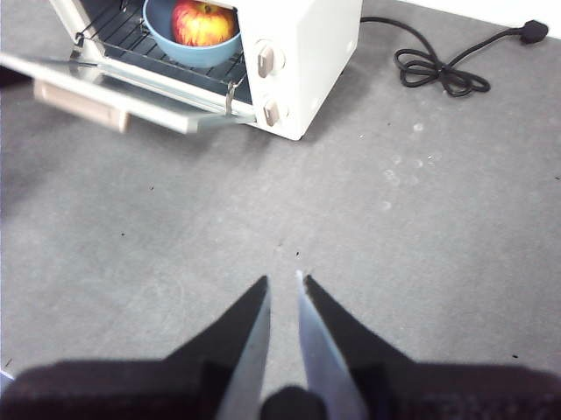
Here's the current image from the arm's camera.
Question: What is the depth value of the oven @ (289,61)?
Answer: About 41.5 cm.

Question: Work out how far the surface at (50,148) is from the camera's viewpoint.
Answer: About 56.8 cm.

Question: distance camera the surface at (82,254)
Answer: About 48.1 cm.

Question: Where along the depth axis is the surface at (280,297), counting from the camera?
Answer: About 44.5 cm.

